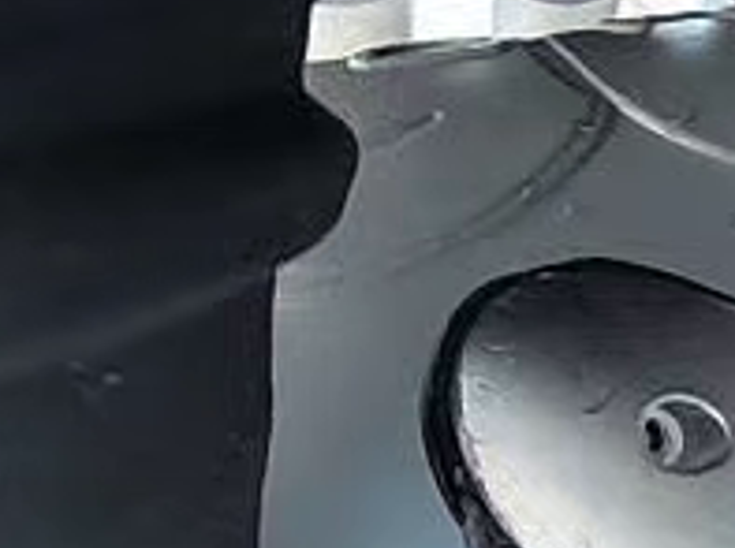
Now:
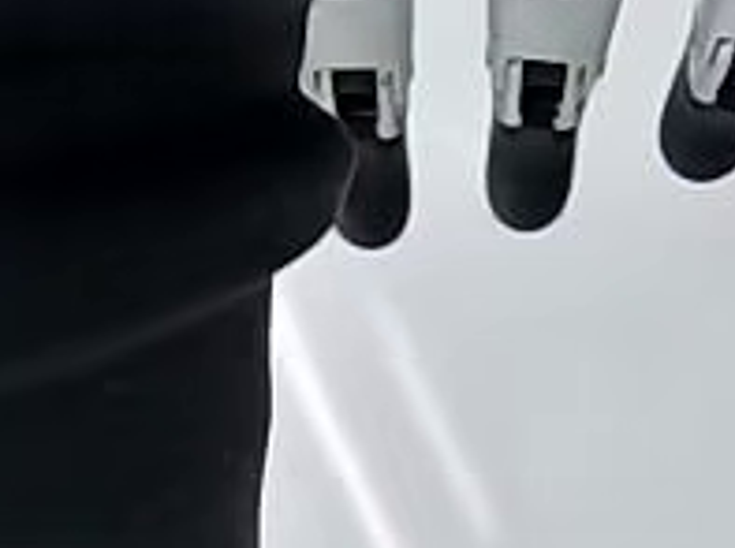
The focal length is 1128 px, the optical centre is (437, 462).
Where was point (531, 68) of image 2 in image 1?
on the gripper
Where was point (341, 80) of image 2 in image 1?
on the gripper
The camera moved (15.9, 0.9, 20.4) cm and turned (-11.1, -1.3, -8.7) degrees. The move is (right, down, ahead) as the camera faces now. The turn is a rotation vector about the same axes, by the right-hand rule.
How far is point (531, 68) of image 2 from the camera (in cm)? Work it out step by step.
In image 1: it moves with the camera, so can't triangulate
Depth by eye ~ 16.0 cm
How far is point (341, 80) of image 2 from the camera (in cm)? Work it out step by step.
In image 1: it moves with the camera, so can't triangulate
Depth by eye ~ 14.8 cm
